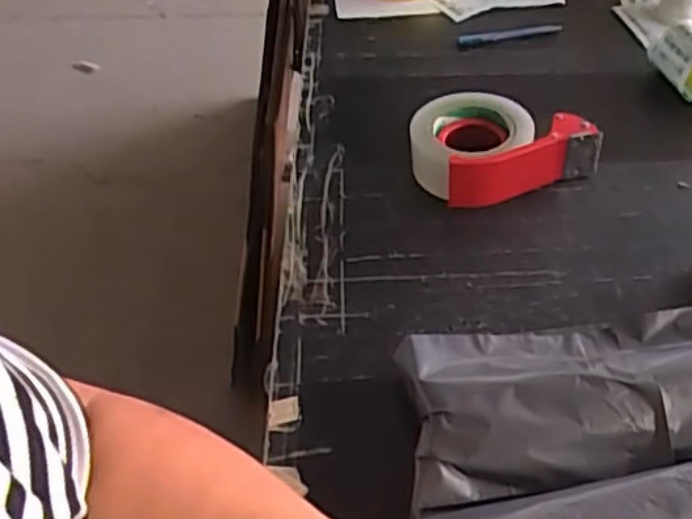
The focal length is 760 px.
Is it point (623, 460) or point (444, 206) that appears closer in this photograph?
point (623, 460)

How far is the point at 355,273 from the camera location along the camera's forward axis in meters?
0.673

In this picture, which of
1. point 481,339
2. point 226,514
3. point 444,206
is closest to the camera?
point 226,514

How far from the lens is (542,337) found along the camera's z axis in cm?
58.4

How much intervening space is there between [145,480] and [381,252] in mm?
361

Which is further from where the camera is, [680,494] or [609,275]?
[609,275]

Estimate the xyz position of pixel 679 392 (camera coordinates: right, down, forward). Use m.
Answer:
(0.234, 0.095, 0.506)

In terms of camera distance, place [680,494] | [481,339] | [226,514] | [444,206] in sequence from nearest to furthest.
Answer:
[226,514] < [680,494] < [481,339] < [444,206]

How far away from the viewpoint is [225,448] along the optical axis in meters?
0.392

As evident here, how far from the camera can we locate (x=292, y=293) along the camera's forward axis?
0.670m

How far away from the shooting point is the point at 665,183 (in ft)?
2.305

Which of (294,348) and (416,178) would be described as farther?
(416,178)

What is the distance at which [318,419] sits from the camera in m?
0.595

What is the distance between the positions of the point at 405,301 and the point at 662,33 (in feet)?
1.565

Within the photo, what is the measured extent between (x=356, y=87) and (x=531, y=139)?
251mm

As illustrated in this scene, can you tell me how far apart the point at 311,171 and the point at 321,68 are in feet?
0.551

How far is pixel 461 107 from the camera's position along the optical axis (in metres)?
0.739

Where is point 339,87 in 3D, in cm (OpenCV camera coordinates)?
(-0.4, -19.5, 87.7)

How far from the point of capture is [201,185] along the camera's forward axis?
6.582ft

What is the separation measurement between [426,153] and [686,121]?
0.333 m

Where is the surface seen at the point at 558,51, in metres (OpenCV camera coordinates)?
(0.254, -0.250, 0.881)

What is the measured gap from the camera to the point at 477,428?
50.0cm

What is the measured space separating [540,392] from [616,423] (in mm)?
58
